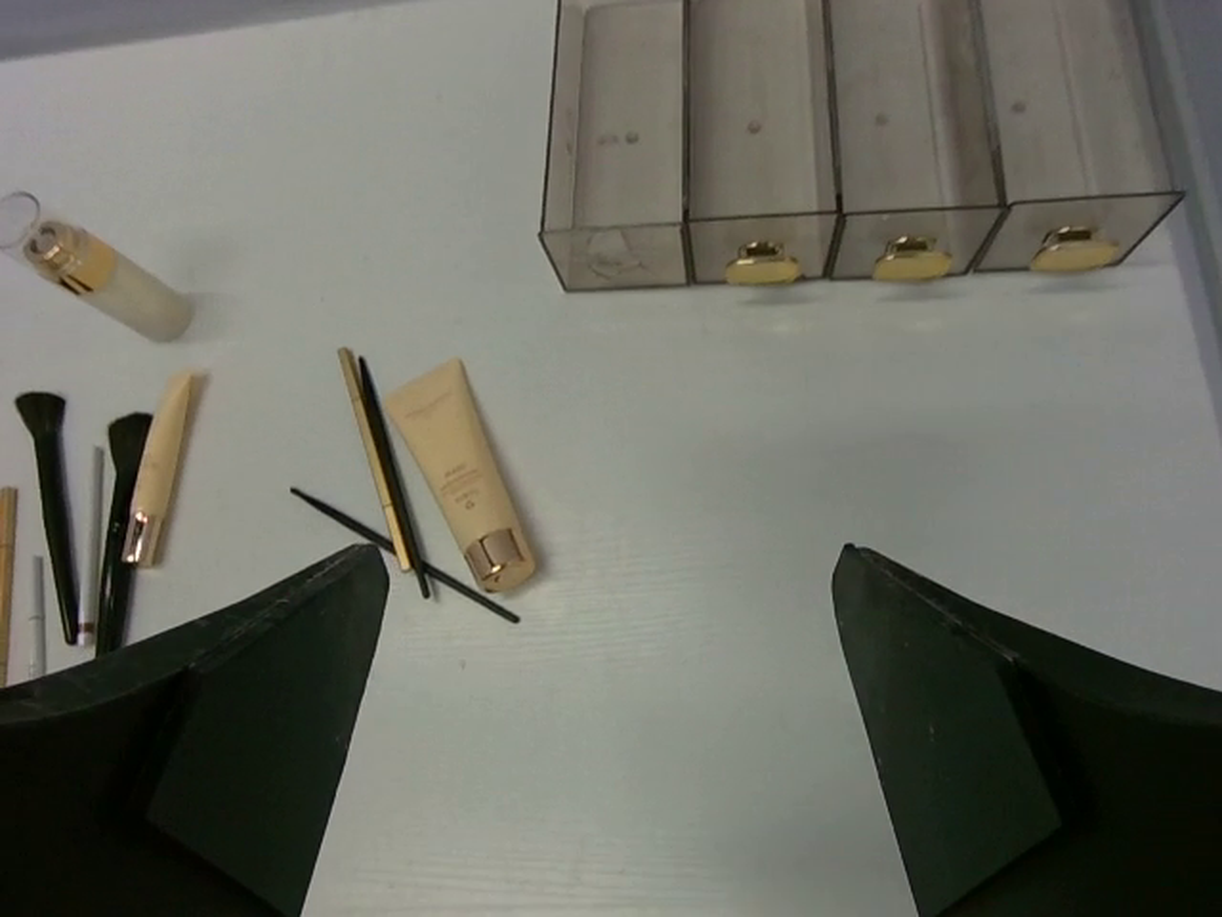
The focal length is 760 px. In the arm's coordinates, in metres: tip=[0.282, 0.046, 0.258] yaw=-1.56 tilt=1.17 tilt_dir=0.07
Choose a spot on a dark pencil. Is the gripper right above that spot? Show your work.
Dark pencil: at (329, 511)
Going straight down, the gripper lands at: (685, 644)
Error right in the picture ≈ -0.205 m
Error up in the picture ≈ 0.078 m
Picture right, in the arm's axes = (cos(yaw), sin(yaw)) = (cos(-1.56), sin(-1.56)) = (0.011, -1.000)
Picture up, in the arm's axes = (-sin(yaw), cos(yaw)) = (1.000, 0.011)
Move = error right × picture right + error up × picture up = -0.205 × (0.011, -1.000) + 0.078 × (1.000, 0.011) = (0.076, 0.206) m
Target = tip + move = (0.282, 0.046) + (0.076, 0.206) = (0.358, 0.252) m
Length of the move = √(0.076² + 0.206²) = 0.220 m
Lined up (within 0.02 m)? 0.220 ≥ 0.02, so no
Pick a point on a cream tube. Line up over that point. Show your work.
Cream tube: at (434, 415)
Going straight down, the gripper lands at: (685, 644)
Error right in the picture ≈ -0.140 m
Error up in the picture ≈ 0.131 m
Picture right, in the arm's axes = (cos(yaw), sin(yaw)) = (cos(-1.56), sin(-1.56)) = (0.011, -1.000)
Picture up, in the arm's axes = (-sin(yaw), cos(yaw)) = (1.000, 0.011)
Move = error right × picture right + error up × picture up = -0.140 × (0.011, -1.000) + 0.131 × (1.000, 0.011) = (0.129, 0.141) m
Target = tip + move = (0.282, 0.046) + (0.129, 0.141) = (0.411, 0.187) m
Length of the move = √(0.129² + 0.141²) = 0.191 m
Already lined up (within 0.02 m)? 0.191 ≥ 0.02, so no
